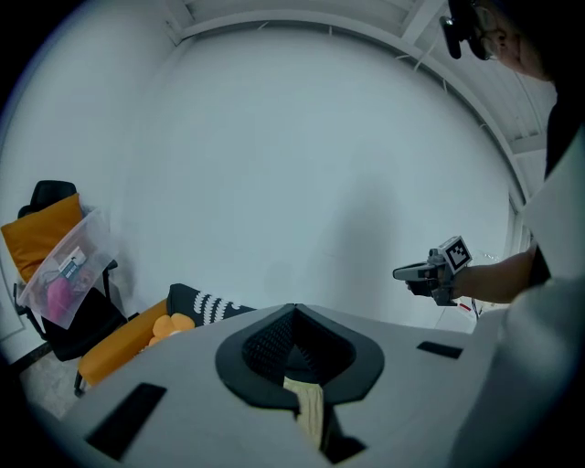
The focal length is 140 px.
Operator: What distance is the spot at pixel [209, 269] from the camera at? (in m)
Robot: About 0.659 m.
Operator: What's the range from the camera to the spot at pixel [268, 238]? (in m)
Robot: Close to 0.637 m.
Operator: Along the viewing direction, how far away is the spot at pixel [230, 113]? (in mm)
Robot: Maybe 570 mm.
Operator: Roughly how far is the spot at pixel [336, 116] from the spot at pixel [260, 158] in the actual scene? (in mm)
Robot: 456 mm
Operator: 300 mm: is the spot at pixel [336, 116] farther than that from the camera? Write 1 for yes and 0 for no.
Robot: 1
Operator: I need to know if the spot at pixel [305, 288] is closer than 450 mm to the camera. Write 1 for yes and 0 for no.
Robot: 0
